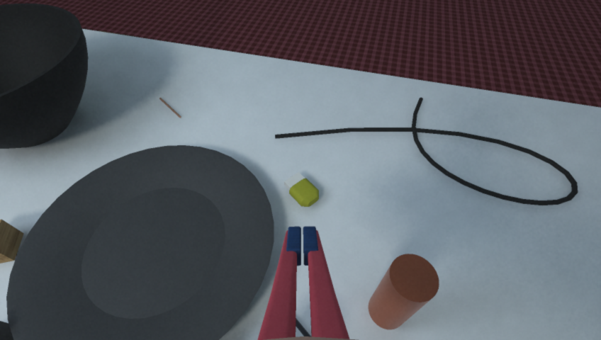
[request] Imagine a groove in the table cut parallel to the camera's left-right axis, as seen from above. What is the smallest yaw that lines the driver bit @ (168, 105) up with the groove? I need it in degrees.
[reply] 46°.
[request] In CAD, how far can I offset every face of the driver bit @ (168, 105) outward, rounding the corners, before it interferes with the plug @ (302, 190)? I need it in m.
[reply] 0.195 meters.
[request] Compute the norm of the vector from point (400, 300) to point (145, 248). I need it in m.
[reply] 0.252 meters.
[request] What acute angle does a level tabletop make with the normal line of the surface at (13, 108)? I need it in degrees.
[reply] 16°.
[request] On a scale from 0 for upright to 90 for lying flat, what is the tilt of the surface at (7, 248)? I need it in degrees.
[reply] 0°.
